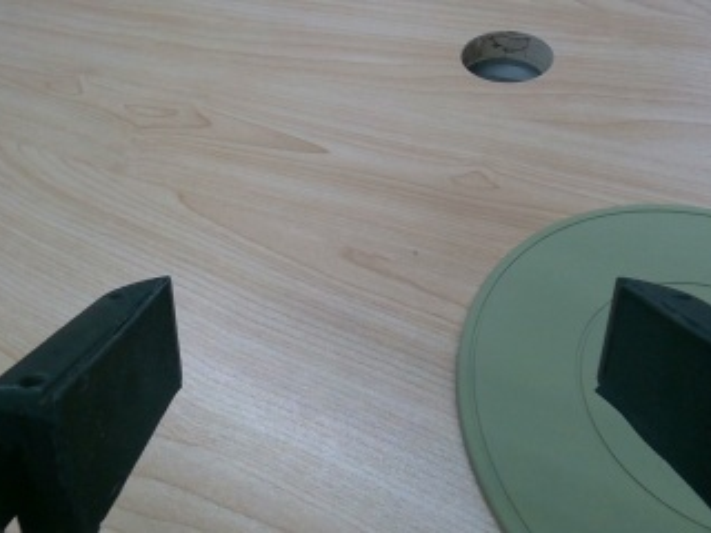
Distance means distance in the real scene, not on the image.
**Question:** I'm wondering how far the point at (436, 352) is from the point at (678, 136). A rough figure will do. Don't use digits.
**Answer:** Sixteen centimetres.

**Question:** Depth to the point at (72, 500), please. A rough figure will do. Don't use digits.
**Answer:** Six centimetres.

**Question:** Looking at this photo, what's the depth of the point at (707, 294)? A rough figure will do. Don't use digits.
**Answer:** Seventeen centimetres.

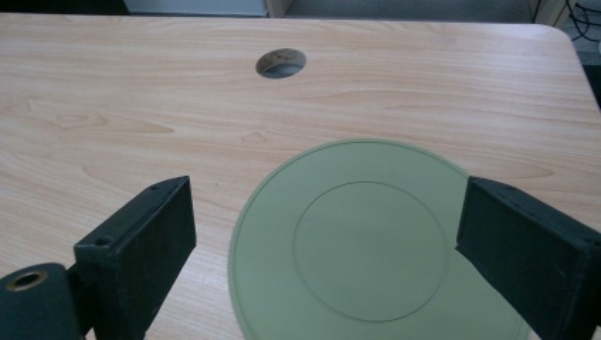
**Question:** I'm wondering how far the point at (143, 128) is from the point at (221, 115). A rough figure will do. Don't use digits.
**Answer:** Seven centimetres.

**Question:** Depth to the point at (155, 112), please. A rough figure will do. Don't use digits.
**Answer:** Twenty-eight centimetres.

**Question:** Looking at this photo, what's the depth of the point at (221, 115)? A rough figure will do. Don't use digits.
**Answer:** Twenty-six centimetres.

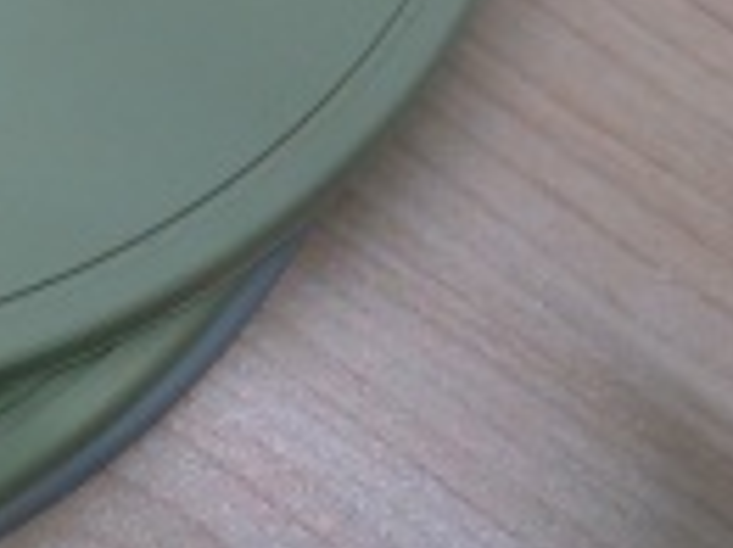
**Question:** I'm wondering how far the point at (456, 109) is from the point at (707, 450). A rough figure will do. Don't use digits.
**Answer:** Four centimetres.

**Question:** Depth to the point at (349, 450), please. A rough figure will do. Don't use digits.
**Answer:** Twelve centimetres.

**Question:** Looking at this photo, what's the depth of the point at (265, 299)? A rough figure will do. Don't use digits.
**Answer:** Twelve centimetres.

